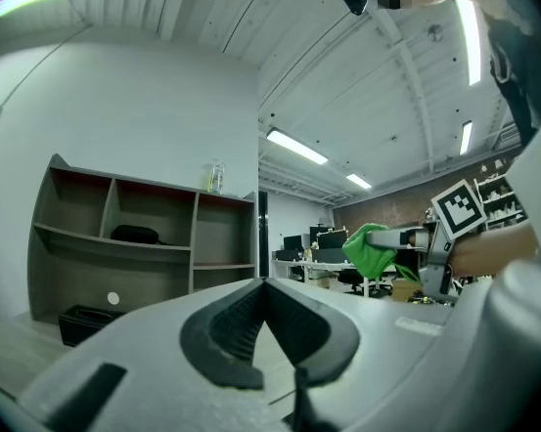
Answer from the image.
(1) Depth comparison between point (x=290, y=175) and point (x=171, y=165): which is farther? Answer in a sentence.
Solution: Between point (x=171, y=165) and point (x=290, y=175), the one that lies farther from the camera is point (x=290, y=175).
(2) Any cloth in view?
Solution: yes
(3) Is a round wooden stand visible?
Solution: no
